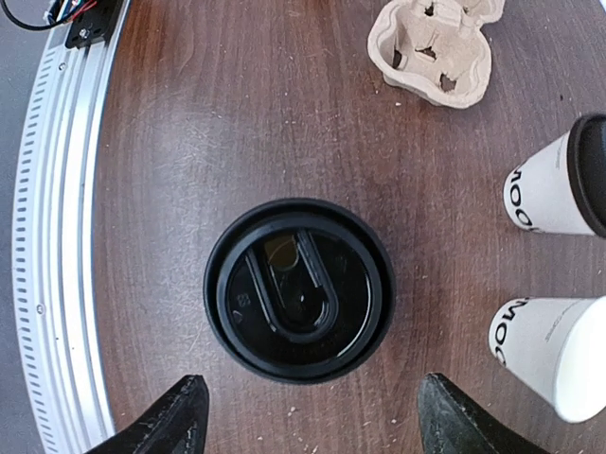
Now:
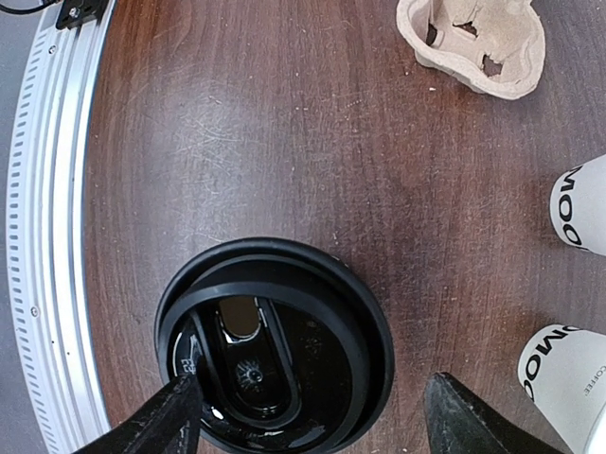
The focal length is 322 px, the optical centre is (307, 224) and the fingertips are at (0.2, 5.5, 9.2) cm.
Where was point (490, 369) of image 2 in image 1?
[463, 340]
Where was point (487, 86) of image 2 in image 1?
[441, 98]
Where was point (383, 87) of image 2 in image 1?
[357, 103]
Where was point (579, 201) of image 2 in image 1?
[526, 188]
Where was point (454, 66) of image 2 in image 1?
[416, 84]
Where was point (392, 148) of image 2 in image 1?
[366, 153]
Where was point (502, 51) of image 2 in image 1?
[457, 70]
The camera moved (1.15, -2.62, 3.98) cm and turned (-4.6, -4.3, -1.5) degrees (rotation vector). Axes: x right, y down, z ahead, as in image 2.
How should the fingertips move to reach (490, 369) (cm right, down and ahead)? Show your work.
Same point in image 1: (463, 340)
Lens distortion: too large to triangulate
Depth by eye ~ 20.3 cm
Right of the camera ~ 14.0 cm
Down from the camera ~ 11.2 cm
From the fingertips = (right, down, depth) - fingertips = (14.0, 11.2, 20.3) - (0.2, 5.5, 9.2) = (13.8, 5.7, 11.1) cm
Between the fingers? no
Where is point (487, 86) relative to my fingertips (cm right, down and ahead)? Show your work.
Same point in image 1: (441, 98)
Lens distortion: too large to triangulate
Depth by eye ~ 15.8 cm
Right of the camera ~ 10.6 cm
Down from the camera ~ -8.2 cm
From the fingertips = (right, down, depth) - fingertips = (10.6, -8.2, 15.8) - (0.2, 5.5, 9.2) = (10.4, -13.7, 6.6) cm
Between the fingers? no
